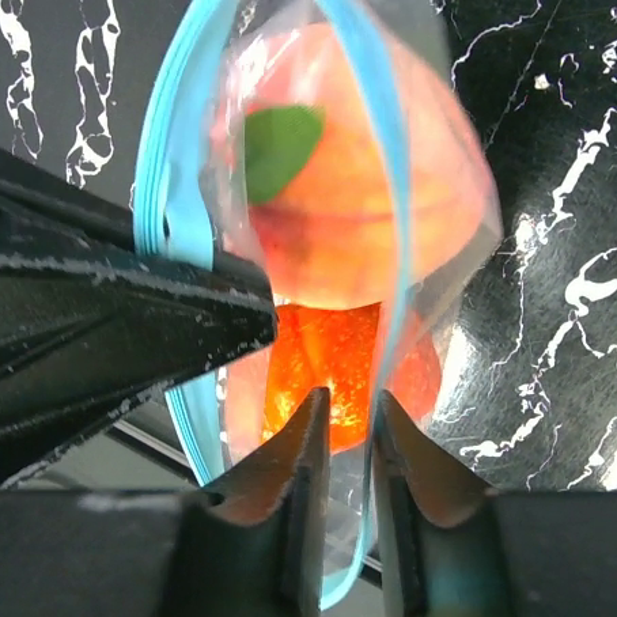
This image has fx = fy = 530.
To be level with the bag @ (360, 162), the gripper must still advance 0.048 m.
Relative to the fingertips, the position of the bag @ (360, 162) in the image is higher.
